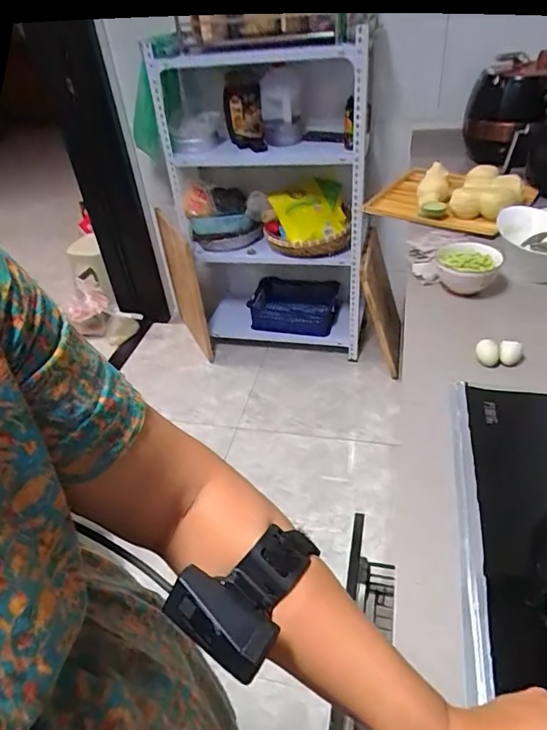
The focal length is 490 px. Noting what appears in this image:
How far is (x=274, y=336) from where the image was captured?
210.5cm

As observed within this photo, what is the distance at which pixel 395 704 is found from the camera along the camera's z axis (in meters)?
0.29

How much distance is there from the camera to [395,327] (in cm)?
186.7

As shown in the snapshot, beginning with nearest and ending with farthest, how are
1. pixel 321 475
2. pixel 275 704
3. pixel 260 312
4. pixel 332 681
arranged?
pixel 332 681 → pixel 275 704 → pixel 321 475 → pixel 260 312

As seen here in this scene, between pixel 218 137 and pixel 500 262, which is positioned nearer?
pixel 500 262

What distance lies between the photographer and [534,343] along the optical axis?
1066mm

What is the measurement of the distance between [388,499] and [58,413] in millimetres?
1442

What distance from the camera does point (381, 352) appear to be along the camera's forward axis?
1.91m

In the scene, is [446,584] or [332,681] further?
[446,584]

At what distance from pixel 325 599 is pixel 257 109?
1646mm

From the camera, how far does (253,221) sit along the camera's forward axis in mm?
1796

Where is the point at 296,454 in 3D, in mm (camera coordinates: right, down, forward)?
(78, 312, 1708)

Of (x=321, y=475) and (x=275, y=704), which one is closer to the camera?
(x=275, y=704)

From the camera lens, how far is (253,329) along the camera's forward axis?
2.12 metres

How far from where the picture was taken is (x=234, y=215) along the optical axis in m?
1.79

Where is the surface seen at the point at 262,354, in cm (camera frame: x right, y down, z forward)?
(-4.6, -4.3, 208.6)

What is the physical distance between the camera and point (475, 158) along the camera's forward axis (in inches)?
68.03

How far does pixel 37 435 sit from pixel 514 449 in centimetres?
76.6

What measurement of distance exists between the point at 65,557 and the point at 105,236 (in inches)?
83.47

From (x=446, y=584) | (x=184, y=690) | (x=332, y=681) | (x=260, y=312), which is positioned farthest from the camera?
(x=260, y=312)

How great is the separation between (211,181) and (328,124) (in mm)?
481

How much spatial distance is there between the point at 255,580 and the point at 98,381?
0.16 m

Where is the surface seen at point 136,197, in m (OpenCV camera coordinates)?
(-0.570, -0.698, 2.046)
